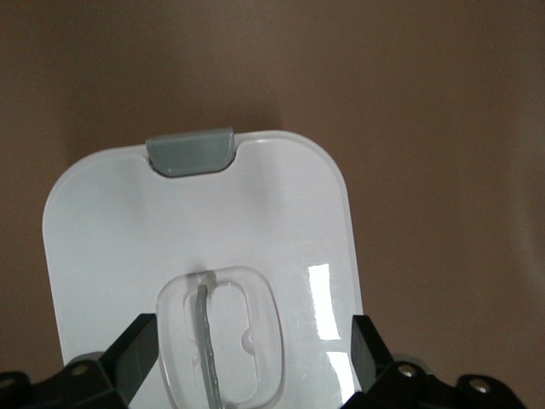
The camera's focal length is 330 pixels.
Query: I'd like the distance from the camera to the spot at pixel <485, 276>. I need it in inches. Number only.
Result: 18.0
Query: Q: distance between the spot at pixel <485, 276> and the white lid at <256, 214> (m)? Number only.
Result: 0.379
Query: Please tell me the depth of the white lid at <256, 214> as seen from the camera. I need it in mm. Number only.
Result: 257
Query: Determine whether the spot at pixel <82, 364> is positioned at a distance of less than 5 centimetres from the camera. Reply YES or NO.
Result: NO
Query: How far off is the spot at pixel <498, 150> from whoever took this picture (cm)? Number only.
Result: 45.4
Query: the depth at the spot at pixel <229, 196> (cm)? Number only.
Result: 25.3
